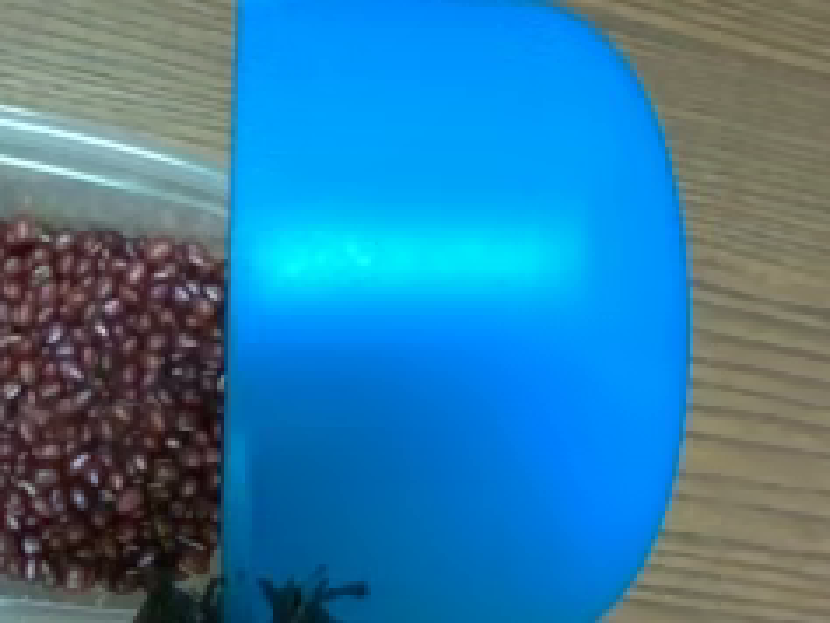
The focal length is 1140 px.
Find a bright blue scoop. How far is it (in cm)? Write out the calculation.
Location: (457, 246)
Opposite edges: (232, 307), (687, 318)
Span in pixels = sqrt((687 - 232)^2 + (318 - 307)^2) = 455 px
Physical span: about 4.5 cm
Distance from the camera = focal length * physical span / span in pixels = 1140 * 4.5 / 455 = 11.3 cm
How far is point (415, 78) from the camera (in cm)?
11.4
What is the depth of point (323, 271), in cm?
10.5
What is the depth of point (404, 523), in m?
0.11
